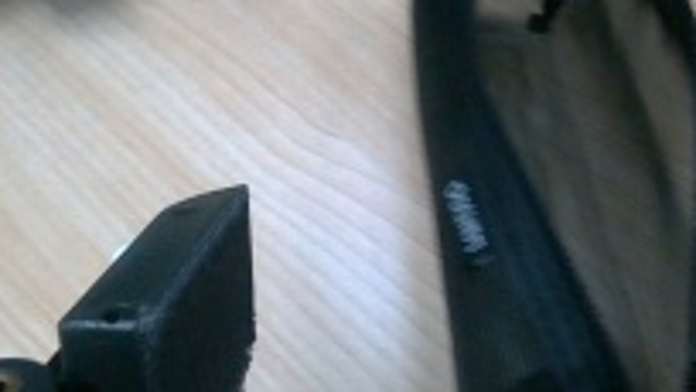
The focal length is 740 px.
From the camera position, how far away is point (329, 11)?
0.32 metres

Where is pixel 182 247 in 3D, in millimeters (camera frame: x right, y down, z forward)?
(-18, 6, 85)

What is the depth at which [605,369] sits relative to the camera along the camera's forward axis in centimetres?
13.9

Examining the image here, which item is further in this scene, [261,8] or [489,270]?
[261,8]

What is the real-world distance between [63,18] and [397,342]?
0.20 meters

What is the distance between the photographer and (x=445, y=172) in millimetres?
173

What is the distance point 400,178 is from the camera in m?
0.26

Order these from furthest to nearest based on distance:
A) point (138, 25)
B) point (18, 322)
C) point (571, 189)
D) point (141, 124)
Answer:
point (138, 25) → point (141, 124) → point (571, 189) → point (18, 322)

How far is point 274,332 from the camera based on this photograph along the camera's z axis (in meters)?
0.22

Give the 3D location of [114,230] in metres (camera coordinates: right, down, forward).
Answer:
(-0.075, 0.011, 0.247)

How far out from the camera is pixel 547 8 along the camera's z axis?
299 mm

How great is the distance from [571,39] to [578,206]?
0.08 metres

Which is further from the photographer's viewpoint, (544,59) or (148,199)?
(544,59)

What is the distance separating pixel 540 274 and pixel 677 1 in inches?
3.52

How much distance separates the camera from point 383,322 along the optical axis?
22.2 cm

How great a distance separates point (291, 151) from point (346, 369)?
87 mm

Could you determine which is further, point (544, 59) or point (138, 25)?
point (138, 25)

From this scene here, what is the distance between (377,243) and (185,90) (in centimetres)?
10.2

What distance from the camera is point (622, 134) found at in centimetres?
26.1

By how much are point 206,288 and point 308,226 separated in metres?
0.16

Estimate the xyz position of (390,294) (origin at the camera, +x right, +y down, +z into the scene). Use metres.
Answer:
(0.013, 0.030, 0.228)

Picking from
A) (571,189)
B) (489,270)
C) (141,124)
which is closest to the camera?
(489,270)

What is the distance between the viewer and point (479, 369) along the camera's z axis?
0.533 ft
